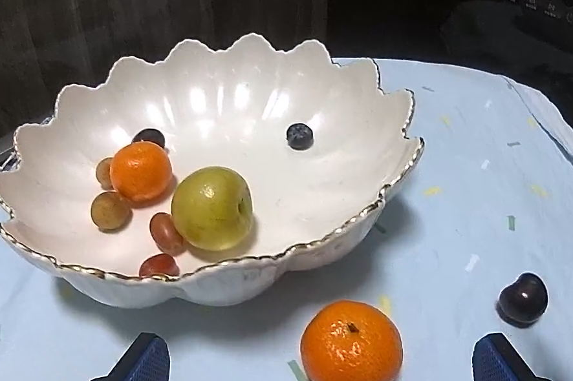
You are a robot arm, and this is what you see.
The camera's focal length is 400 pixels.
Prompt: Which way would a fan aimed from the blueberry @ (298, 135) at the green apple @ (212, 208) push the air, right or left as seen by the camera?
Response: left

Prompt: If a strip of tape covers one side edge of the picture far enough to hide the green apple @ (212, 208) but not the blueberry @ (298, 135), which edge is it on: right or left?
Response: left

